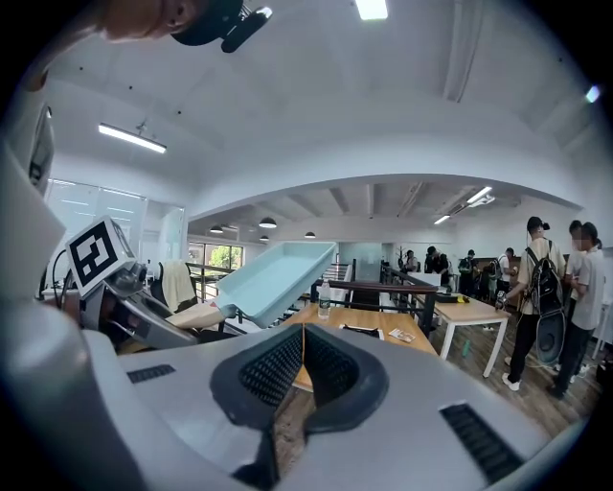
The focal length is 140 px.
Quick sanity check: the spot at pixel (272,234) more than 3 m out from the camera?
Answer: yes
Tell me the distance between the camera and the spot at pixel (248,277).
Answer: 0.30 m
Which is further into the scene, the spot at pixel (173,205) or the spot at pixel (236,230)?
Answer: the spot at pixel (236,230)
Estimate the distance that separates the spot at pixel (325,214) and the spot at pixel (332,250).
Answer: 6.61 m
